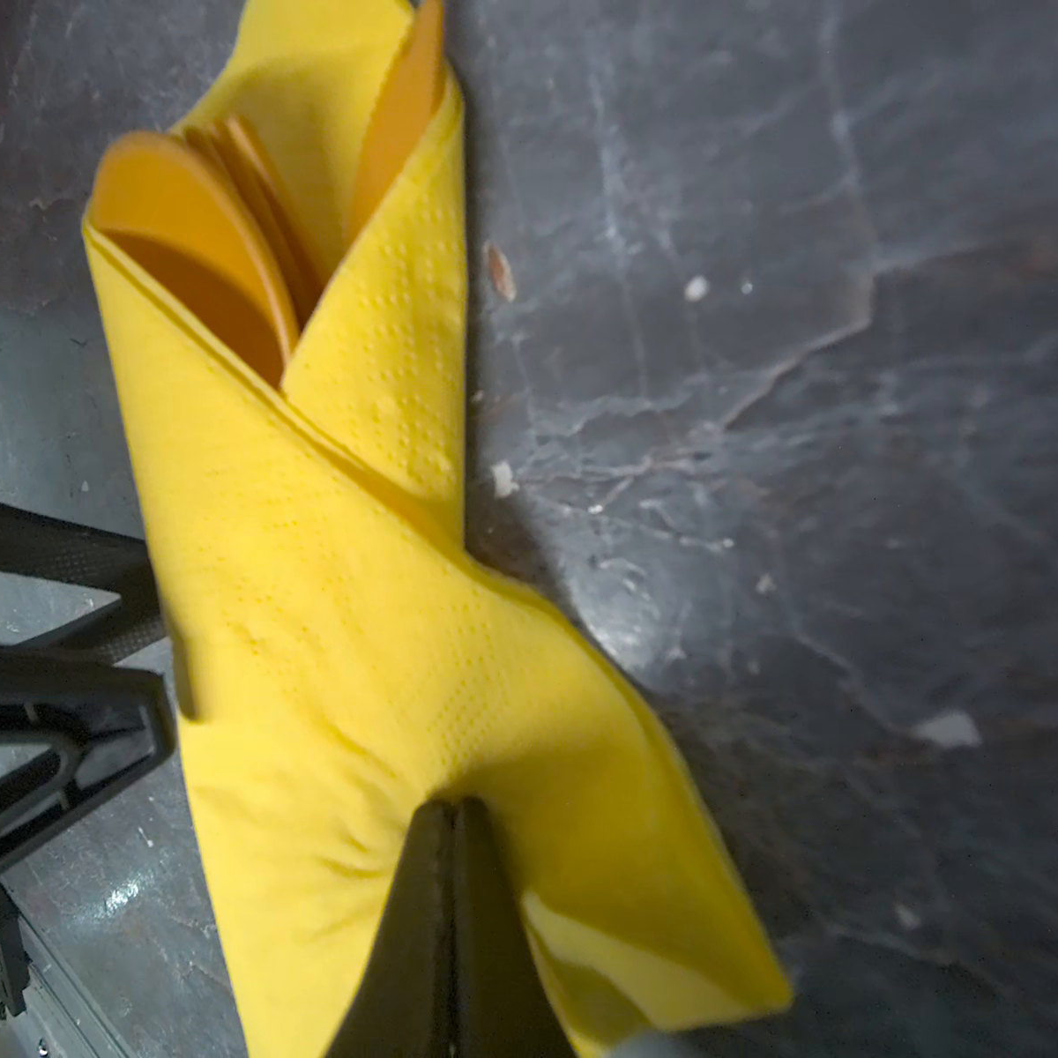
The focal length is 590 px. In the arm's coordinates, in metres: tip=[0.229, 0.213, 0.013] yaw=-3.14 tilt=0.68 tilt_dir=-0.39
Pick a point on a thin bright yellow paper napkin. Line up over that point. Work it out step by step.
Thin bright yellow paper napkin: pixel (337, 594)
Going straight down, the gripper lands at: (466, 826)
Error right in the picture: about -0.012 m
Error up in the picture: about 0.040 m
Picture right, in the arm's axes = (cos(yaw), sin(yaw)) = (cos(-3.14), sin(-3.14)) = (-1.000, -0.002)
Picture up, in the arm's axes = (-sin(yaw), cos(yaw)) = (0.002, -1.000)
Move = error right * picture right + error up * picture up = -0.012 * (-1.000, -0.002) + 0.040 * (0.002, -1.000) = (0.012, -0.040) m
Target = tip + move = (0.229, 0.213) + (0.012, -0.040) = (0.241, 0.173) m
Length of the move = sqrt(0.012^2 + (-0.040)^2) = 0.042 m
Lined up before moving (within 0.02 m)? 0.042 >= 0.02, so no
